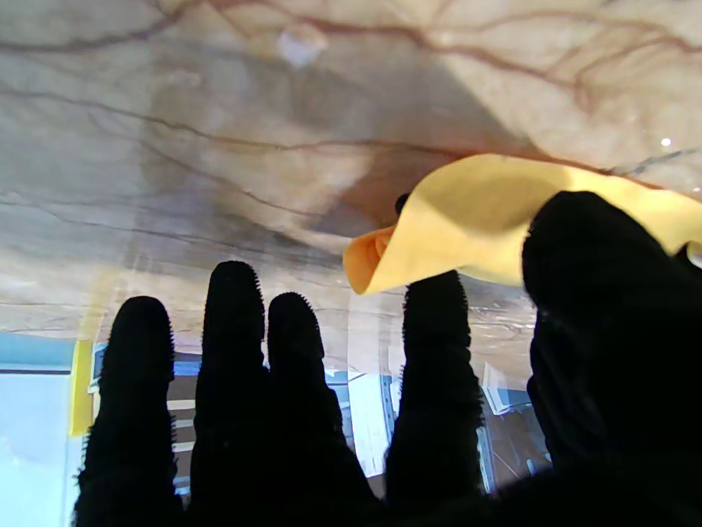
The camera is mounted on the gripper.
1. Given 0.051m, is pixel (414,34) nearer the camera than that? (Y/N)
N.
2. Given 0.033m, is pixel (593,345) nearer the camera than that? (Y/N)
N.
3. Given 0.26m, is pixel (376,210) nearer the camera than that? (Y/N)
Y.
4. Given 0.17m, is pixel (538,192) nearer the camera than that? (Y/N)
Y.
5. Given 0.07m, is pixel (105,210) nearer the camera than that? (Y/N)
N.
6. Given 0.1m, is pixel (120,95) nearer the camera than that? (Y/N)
Y.
